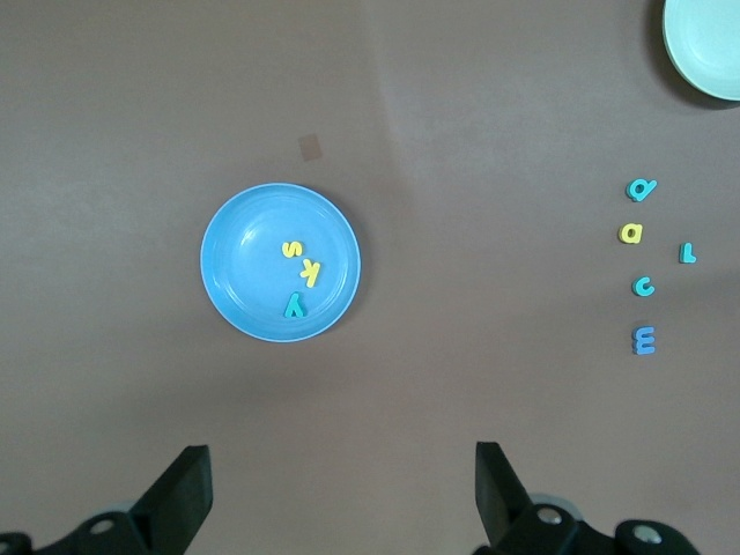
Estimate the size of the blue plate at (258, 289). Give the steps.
Real size ~ 19.6 cm
Opposite edges: (201, 262), (360, 262)
Size in pixels = 360 - 201 = 159 px
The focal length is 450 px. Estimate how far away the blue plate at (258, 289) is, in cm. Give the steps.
Distance from the camera = focal length * real size / size in pixels = 450 * 19.6 / 159 = 55.5 cm
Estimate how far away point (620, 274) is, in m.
0.578
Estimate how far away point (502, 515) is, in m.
0.117
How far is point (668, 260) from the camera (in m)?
0.575
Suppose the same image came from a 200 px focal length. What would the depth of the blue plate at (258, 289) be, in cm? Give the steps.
Distance from the camera = focal length * real size / size in pixels = 200 * 19.6 / 159 = 24.7 cm
